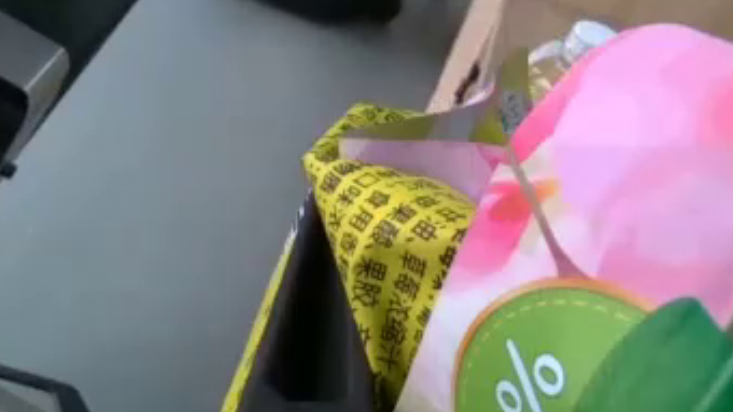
| the spot at (645, 14) vs the spot at (352, 80) closest | The spot at (645, 14). |
| the spot at (330, 65) vs the spot at (61, 162) closest | The spot at (61, 162). |
| the spot at (7, 61) vs the spot at (289, 76) closest | The spot at (7, 61). |
| the spot at (26, 281) z-depth | 116 cm. |
